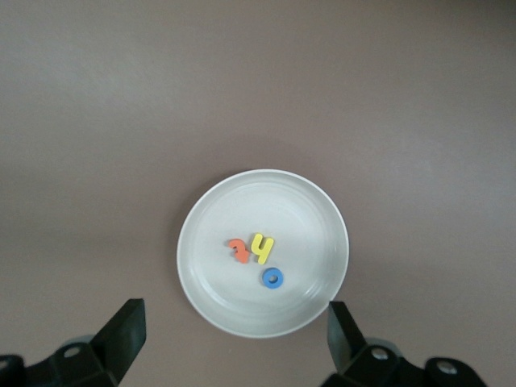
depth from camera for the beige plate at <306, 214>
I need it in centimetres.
37.5 cm
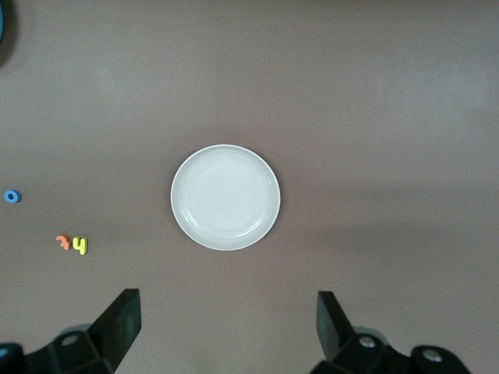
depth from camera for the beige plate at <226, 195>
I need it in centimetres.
56.8 cm
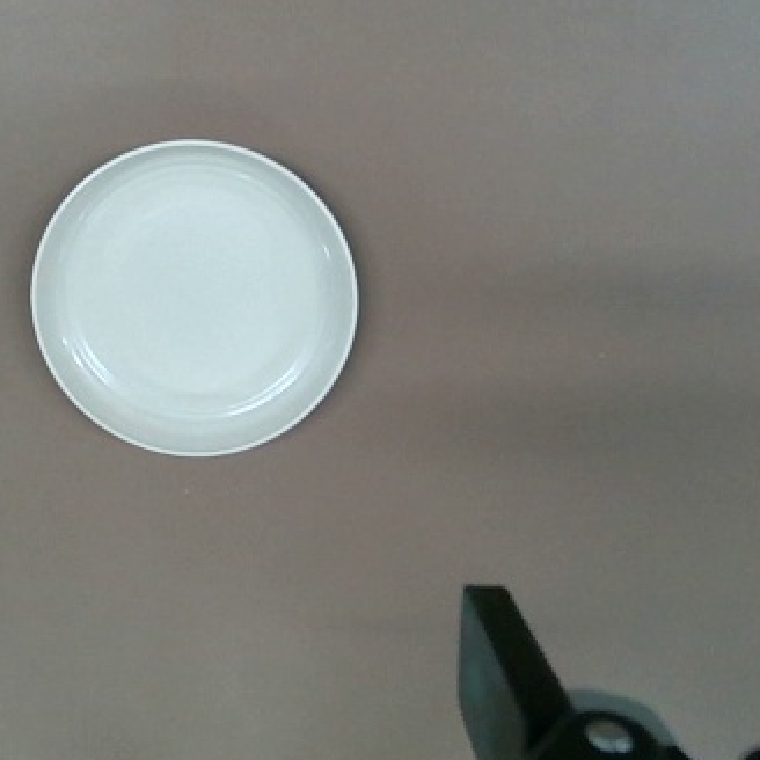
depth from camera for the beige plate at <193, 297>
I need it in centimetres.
56.7 cm
